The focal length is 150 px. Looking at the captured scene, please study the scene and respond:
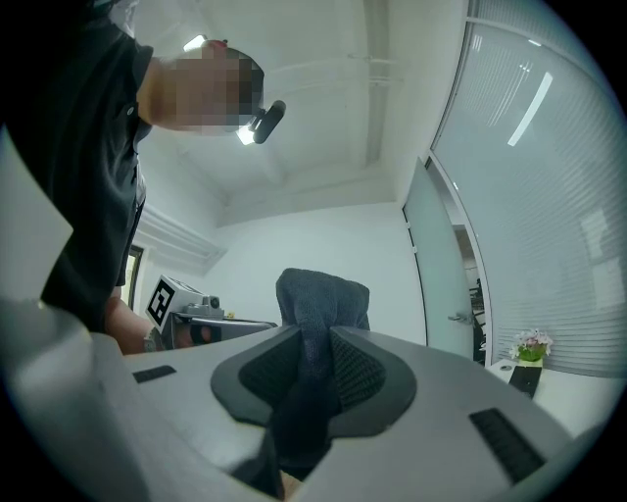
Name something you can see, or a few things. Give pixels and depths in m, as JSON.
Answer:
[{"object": "dark cloth", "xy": [323, 292], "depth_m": 0.110}]

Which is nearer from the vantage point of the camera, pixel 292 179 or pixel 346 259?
pixel 346 259

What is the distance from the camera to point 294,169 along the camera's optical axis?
2460mm

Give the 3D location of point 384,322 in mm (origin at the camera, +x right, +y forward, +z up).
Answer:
(787, 1480, -807)

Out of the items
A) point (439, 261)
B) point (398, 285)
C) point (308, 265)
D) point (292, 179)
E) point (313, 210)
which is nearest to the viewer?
point (439, 261)

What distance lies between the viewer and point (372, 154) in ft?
7.054

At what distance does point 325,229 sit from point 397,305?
4.222 feet

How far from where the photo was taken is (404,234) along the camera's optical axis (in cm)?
169.8

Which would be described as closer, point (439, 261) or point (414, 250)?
point (439, 261)

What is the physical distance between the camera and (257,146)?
1.772 m

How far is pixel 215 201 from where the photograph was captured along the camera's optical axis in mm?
2480

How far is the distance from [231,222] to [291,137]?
177.4 centimetres

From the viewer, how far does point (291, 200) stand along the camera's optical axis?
7.600 feet

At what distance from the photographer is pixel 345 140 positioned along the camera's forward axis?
1.990 metres

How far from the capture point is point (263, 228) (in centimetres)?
222.4

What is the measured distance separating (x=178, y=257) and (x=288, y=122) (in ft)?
8.553

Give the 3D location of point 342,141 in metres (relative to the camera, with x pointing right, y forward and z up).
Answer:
(0.438, 2.001, 1.712)

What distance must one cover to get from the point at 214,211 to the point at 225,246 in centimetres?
81.0
